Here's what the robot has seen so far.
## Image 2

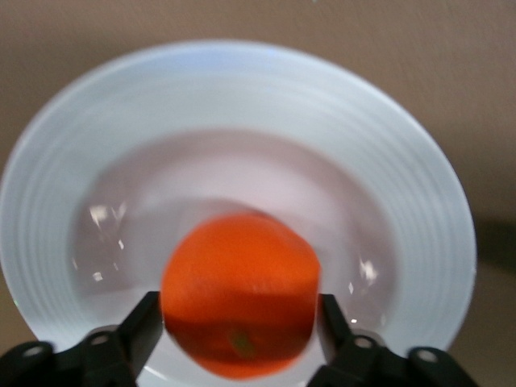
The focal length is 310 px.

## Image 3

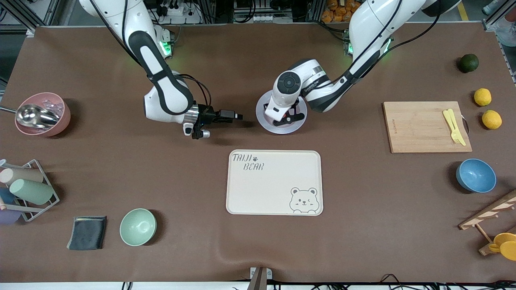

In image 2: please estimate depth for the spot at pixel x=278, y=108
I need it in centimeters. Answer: 12.2
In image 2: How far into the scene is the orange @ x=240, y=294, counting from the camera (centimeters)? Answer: 13.2
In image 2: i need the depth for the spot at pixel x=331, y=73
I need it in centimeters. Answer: 11.2
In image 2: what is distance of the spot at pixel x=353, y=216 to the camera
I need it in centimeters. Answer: 14.8
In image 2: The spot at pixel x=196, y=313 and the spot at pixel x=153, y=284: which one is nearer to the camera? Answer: spot at pixel x=196, y=313
